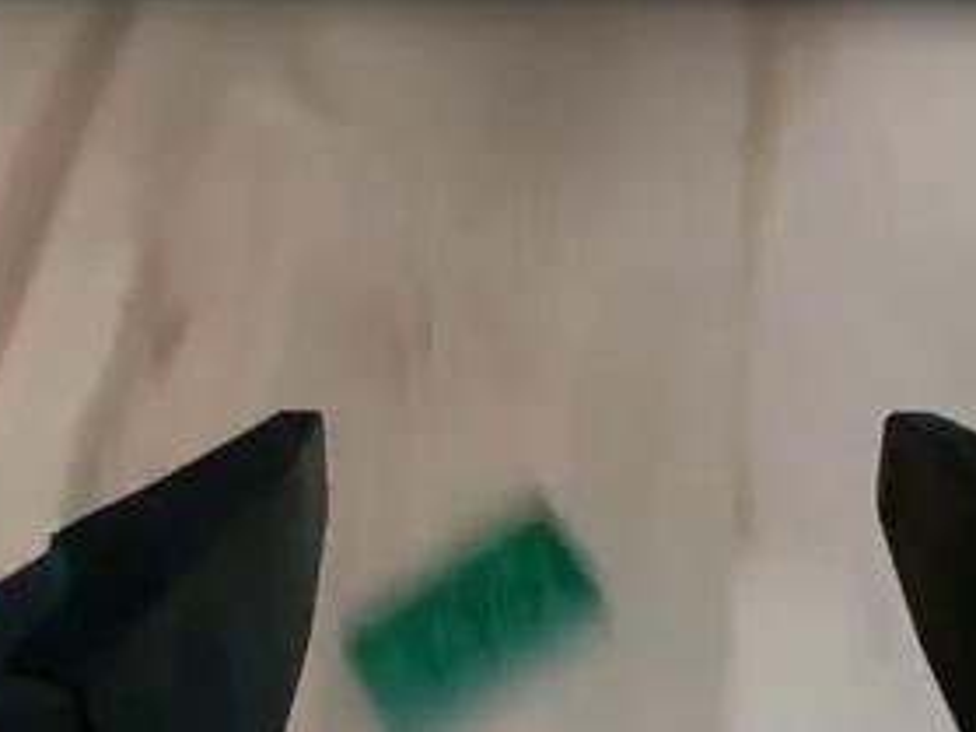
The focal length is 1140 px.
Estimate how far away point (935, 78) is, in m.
0.38
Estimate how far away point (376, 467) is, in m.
0.33
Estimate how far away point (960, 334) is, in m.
0.33
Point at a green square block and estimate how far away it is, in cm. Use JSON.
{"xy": [494, 614], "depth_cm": 28.5}
